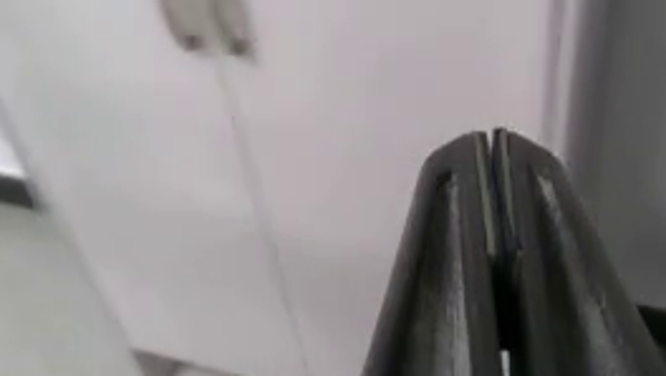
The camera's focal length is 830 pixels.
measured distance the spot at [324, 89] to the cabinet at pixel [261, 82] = 6cm.
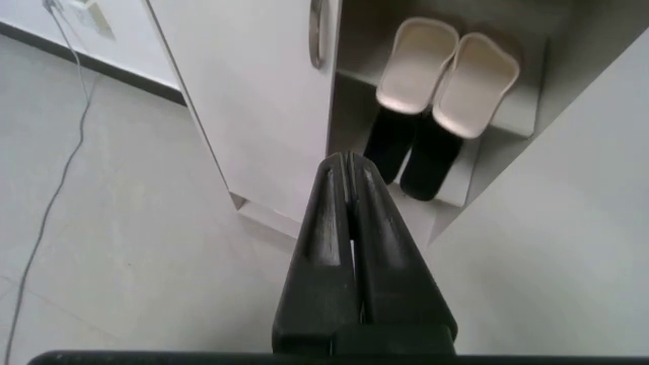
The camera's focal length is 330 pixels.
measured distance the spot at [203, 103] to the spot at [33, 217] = 106cm.
